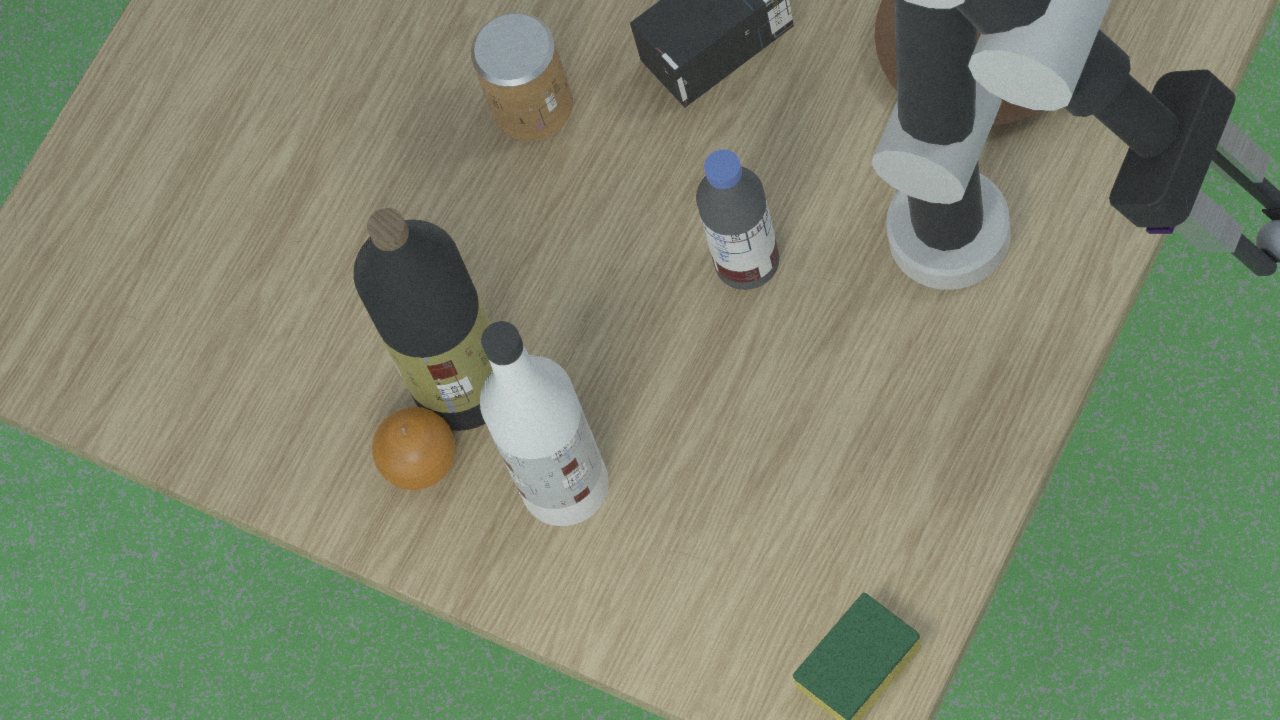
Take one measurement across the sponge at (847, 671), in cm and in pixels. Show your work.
Actual span ≈ 9.7 cm
Edge pixels: (819, 705), (895, 615)
Span in the image = √((895 - 819)² + (705 - 615)²) = 118 px
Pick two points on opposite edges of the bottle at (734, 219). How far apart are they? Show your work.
Actual span ≈ 5.6 cm
Edge pixels: (703, 227), (768, 211)
Span in the image = √((768 - 703)² + (227 - 211)²) = 67 px
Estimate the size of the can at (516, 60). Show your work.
Actual span ≈ 12.1 cm
Edge pixels: (501, 15), (542, 138)
Span in the image = √((542 - 501)² + (138 - 15)²) = 130 px
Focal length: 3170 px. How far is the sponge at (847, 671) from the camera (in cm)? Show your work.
Depth = focal length · actual span / span in the image = 3170 · 9.7 / 118 = 260.6 cm
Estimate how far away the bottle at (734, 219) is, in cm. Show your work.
Depth = focal length · actual span / span in the image = 3170 · 5.6 / 67 = 265.0 cm
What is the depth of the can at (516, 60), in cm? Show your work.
Depth = focal length · actual span / span in the image = 3170 · 12.1 / 130 = 295.1 cm
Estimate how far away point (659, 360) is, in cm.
273.9
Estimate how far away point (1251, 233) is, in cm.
349.9
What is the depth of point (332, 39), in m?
2.920
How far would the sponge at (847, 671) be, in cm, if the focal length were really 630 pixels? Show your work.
Depth = focal length · actual span / span in the image = 630 · 9.7 / 118 = 51.8 cm
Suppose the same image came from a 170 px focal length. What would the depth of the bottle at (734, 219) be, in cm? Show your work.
Depth = focal length · actual span / span in the image = 170 · 5.6 / 67 = 14.2 cm
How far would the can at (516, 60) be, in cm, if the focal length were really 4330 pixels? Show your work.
Depth = focal length · actual span / span in the image = 4330 · 12.1 / 130 = 403.0 cm
